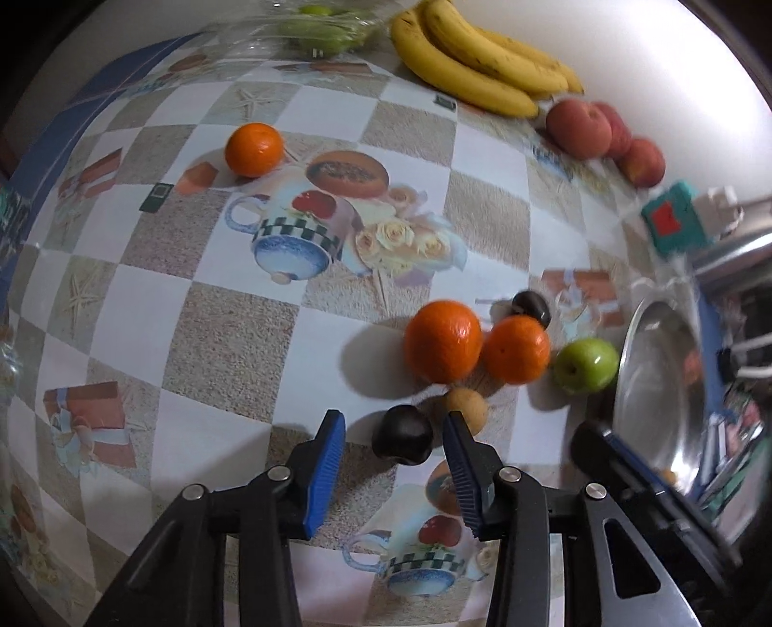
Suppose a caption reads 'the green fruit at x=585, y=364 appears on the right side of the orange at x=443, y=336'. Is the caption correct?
yes
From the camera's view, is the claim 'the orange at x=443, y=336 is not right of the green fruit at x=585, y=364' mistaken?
no
